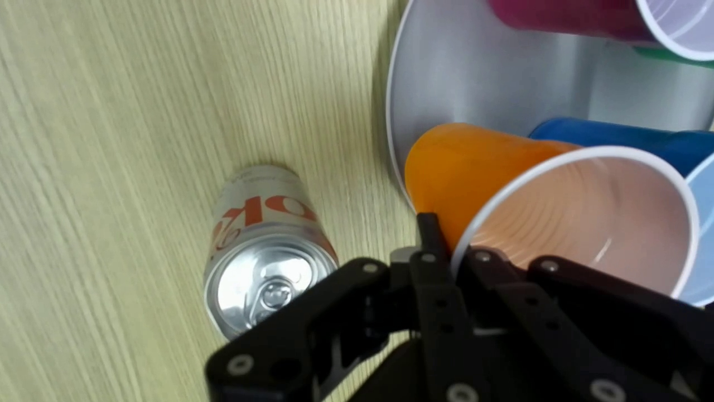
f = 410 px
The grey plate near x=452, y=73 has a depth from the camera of 10.2 in.
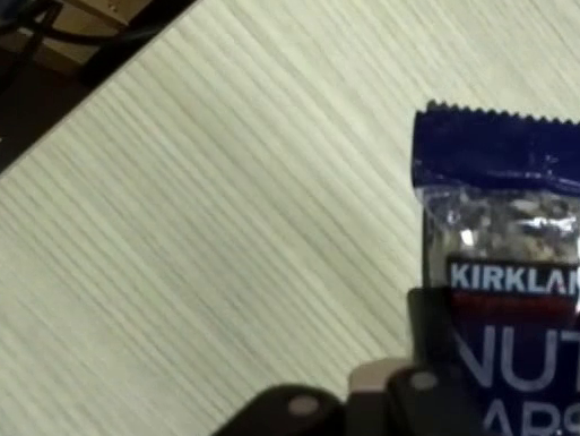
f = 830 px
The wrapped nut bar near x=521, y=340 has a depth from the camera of 5.8 in.
